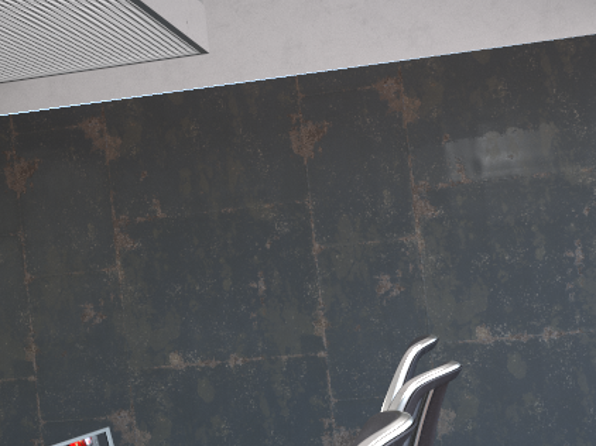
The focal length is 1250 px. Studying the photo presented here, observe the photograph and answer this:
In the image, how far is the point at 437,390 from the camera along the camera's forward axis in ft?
10.0

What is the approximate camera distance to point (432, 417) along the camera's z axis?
308cm

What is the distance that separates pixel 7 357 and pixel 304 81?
8.18 ft

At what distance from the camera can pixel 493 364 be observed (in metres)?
7.27

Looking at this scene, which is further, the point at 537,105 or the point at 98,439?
the point at 537,105

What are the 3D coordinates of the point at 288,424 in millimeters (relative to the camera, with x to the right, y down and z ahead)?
(-58, 1184, 7414)

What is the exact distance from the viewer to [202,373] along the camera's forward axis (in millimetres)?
7486

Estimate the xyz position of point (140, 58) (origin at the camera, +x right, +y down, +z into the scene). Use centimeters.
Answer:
(-63, -66, 498)

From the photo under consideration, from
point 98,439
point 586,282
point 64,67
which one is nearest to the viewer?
point 98,439

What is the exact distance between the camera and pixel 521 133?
23.9 ft

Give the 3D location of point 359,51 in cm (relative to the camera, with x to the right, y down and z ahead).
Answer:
(35, -100, 740)

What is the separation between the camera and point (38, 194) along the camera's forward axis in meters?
7.64

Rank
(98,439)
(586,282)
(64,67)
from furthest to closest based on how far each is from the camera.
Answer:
1. (586,282)
2. (64,67)
3. (98,439)

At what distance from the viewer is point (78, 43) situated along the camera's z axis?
4.55 metres

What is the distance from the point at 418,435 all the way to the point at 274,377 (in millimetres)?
4374

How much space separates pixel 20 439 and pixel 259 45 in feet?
9.26

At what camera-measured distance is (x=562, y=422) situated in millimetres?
7222

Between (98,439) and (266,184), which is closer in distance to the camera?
(98,439)

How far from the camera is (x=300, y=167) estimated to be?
7.43 metres

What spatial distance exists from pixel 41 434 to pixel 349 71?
2.89m

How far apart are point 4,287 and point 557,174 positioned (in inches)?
132

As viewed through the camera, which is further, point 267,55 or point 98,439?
point 267,55

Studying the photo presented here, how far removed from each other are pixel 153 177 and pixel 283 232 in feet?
2.82
